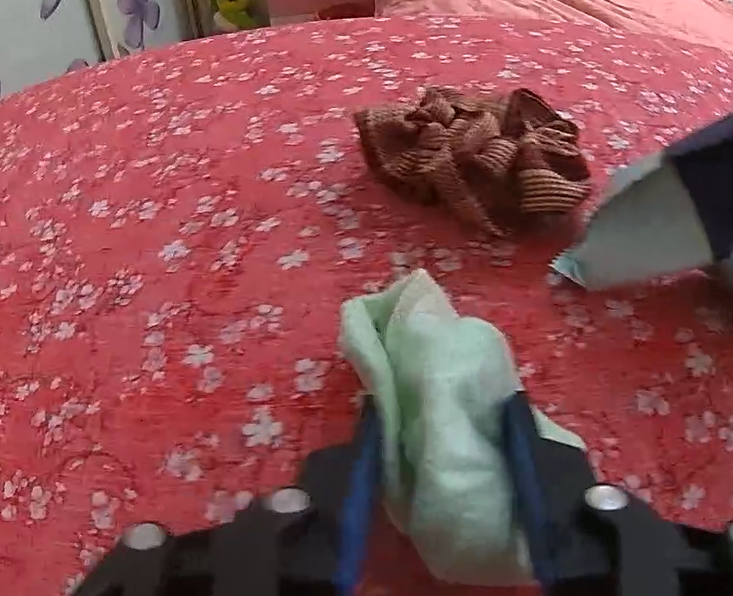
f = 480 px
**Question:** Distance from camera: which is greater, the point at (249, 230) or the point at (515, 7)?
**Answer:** It's the point at (515, 7).

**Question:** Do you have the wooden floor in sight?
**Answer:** No.

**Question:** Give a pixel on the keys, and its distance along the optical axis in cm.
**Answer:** I don't see any keys in this image.

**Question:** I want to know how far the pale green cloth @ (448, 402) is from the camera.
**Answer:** Close to 10.3 cm.

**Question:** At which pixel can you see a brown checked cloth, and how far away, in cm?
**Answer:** (472, 152), 15.8 cm

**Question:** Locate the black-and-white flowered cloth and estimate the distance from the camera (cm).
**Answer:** No black-and-white flowered cloth in view, so I can't say.

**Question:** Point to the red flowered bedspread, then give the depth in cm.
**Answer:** (96, 293), 17.6 cm

